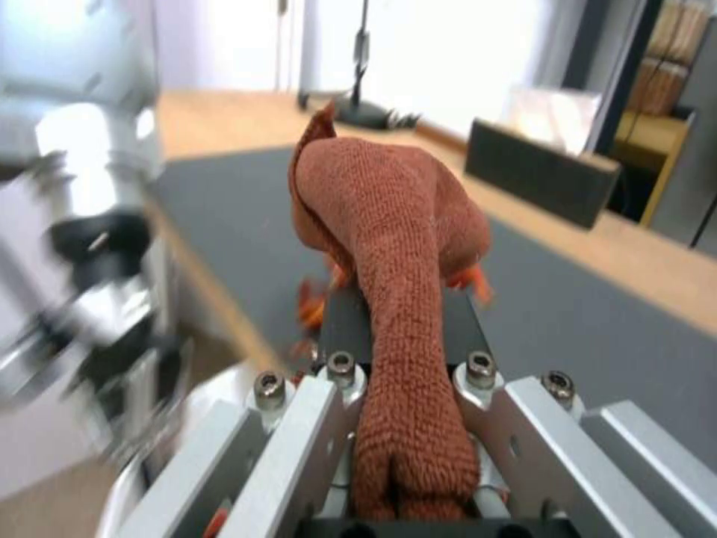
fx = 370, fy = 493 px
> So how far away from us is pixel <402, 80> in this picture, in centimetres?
It's about 92.6 centimetres away.
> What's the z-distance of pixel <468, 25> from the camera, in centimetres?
Pixel <468, 25> sits about 76.9 centimetres away.
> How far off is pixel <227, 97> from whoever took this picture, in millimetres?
Maybe 813 millimetres.
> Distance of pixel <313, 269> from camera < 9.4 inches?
No.
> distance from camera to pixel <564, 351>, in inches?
I'd estimate 12.9 inches.
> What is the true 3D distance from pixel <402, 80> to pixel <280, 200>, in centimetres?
Roughly 59.6 centimetres in a straight line.
